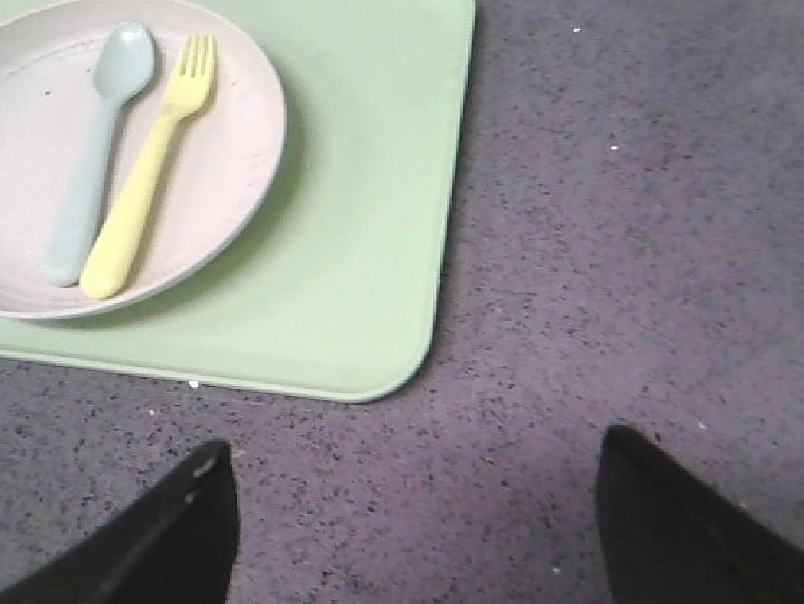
**Question:** The yellow fork closer than 340 millimeters to the fingertips?
A) Yes
B) No
**Answer:** A

**Question:** From the wrist camera view, how far is the light blue utensil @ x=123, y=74 from the fingertips?
A) 684 millimeters
B) 343 millimeters
C) 172 millimeters
**Answer:** B

**Question:** Given the gripper's current pointing direction, how far ahead of the fingertips is the green tray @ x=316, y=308?
A) 411 millimeters
B) 207 millimeters
**Answer:** B

**Question:** The green tray - right of the hand or not?
A) No
B) Yes
**Answer:** A

